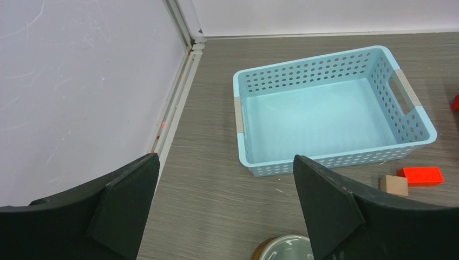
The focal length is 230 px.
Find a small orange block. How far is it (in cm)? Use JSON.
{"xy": [423, 176], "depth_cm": 36.8}
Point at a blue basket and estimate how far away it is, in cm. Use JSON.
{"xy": [319, 111], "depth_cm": 48.6}
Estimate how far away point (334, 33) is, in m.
0.59
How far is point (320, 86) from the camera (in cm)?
51.5
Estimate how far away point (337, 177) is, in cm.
10.2
